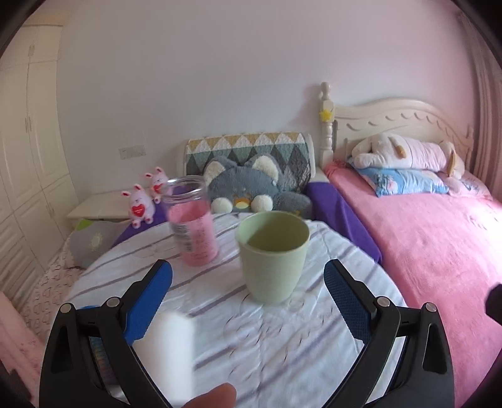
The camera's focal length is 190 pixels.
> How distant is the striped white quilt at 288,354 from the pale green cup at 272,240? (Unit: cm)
14.5 centimetres
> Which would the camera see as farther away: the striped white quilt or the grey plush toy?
the grey plush toy
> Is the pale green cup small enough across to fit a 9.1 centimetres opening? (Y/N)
Y
